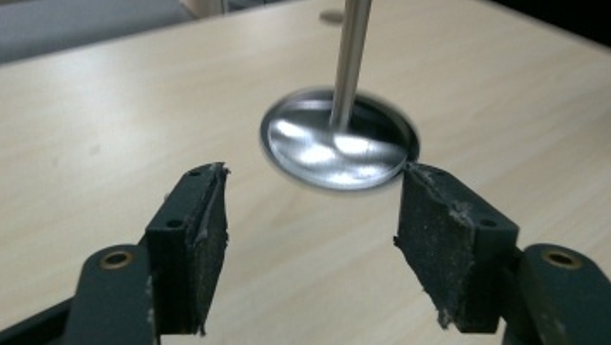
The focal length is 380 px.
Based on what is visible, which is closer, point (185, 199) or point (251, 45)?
point (185, 199)

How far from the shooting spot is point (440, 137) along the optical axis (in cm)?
35.5

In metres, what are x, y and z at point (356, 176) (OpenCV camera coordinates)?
(0.041, 0.003, 0.308)

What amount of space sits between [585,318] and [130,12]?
2.24 metres

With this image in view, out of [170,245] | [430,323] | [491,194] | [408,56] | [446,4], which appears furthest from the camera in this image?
[446,4]

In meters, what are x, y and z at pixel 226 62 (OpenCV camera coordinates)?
(-0.092, -0.128, 0.430)

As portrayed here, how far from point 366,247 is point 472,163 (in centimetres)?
13.6

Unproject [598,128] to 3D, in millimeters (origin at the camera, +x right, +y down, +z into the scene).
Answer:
(286, -43, 381)

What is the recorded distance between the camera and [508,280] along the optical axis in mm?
71

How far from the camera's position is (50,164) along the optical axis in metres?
0.30

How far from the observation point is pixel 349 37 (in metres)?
0.29

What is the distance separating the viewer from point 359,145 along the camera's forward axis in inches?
13.18

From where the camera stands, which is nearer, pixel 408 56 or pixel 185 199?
pixel 185 199

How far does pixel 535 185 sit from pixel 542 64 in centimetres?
22.7

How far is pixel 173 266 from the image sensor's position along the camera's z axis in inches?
2.74

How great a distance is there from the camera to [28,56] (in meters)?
1.53

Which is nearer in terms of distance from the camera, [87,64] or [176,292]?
[176,292]

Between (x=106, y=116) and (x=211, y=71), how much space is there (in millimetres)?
124

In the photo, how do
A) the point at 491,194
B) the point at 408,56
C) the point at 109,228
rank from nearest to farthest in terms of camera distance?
1. the point at 109,228
2. the point at 491,194
3. the point at 408,56

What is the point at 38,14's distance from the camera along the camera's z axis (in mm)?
1811

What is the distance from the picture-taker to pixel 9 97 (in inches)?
14.16

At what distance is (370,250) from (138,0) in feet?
7.30

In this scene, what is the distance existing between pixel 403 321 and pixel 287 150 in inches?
6.38
